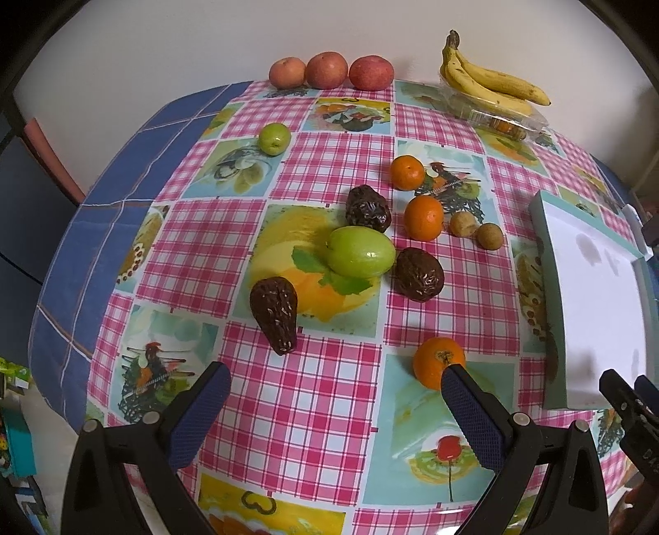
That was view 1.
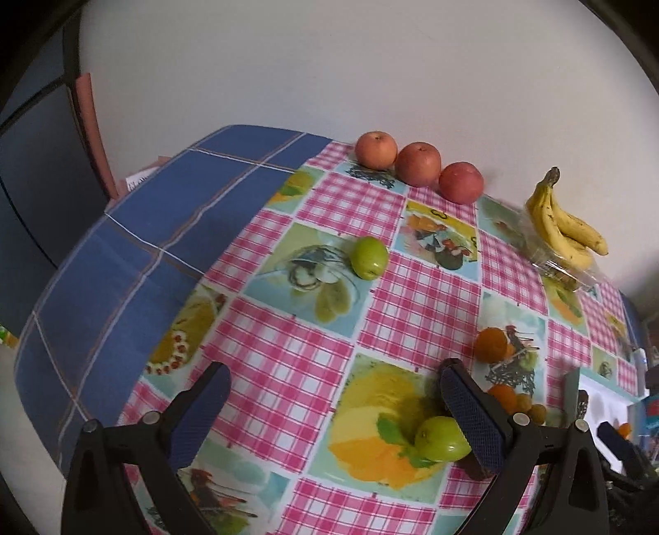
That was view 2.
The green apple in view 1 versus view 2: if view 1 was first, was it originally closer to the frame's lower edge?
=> No
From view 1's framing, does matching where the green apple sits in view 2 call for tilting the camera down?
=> No
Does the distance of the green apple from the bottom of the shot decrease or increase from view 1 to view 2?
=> Decrease
